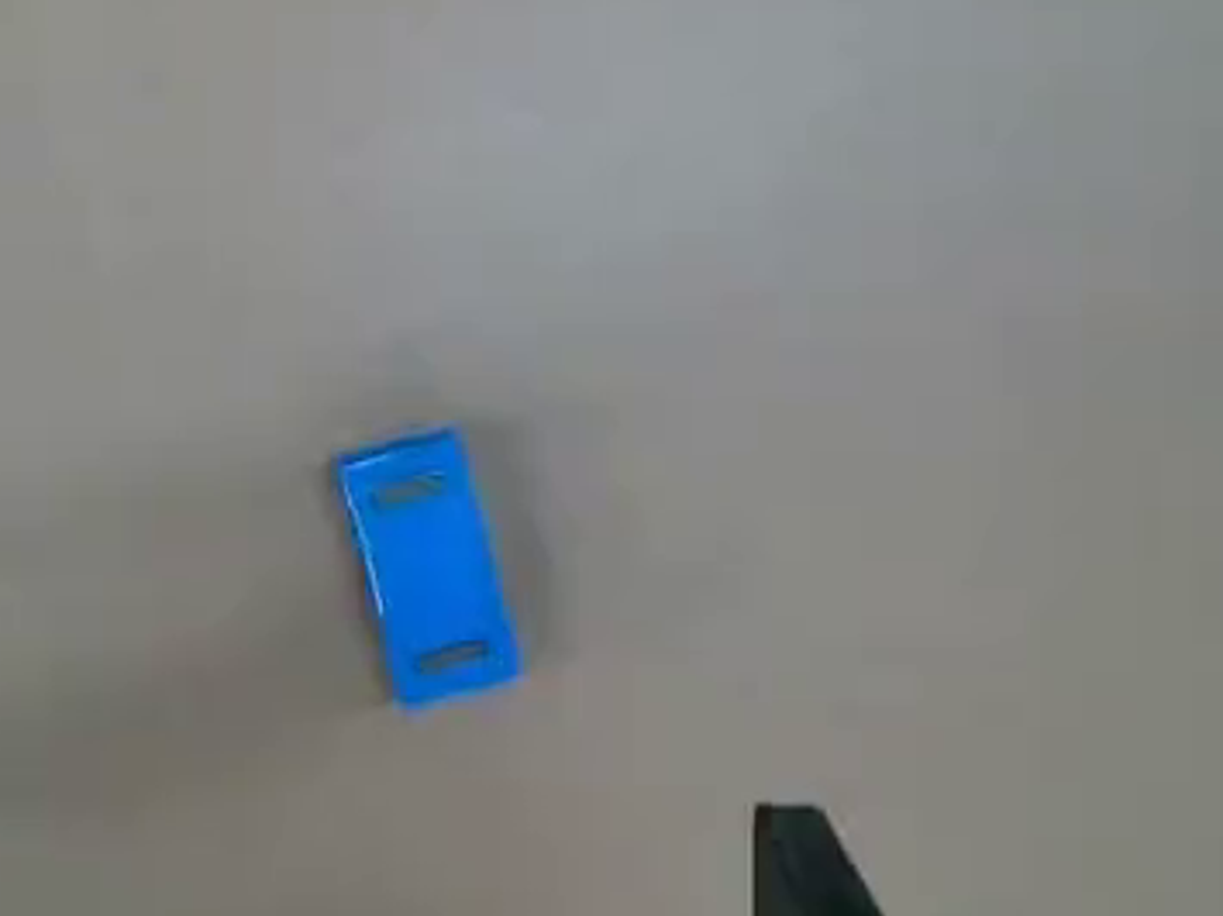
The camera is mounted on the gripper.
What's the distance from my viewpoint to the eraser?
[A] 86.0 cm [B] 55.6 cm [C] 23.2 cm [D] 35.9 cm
B
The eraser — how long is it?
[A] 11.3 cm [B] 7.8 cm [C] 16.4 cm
A
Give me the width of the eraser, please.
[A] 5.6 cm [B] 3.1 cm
A
